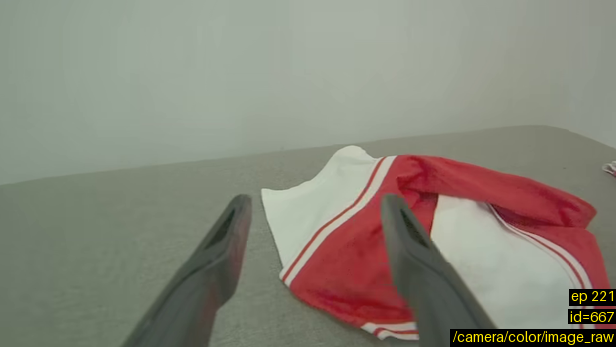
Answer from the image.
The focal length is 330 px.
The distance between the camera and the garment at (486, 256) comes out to 9 in.
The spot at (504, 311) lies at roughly 8 in from the camera.
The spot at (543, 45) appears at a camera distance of 28 in.
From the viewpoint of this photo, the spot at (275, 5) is 21 in away.
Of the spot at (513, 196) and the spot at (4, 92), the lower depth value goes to the spot at (513, 196).
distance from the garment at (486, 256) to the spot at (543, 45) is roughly 29 in
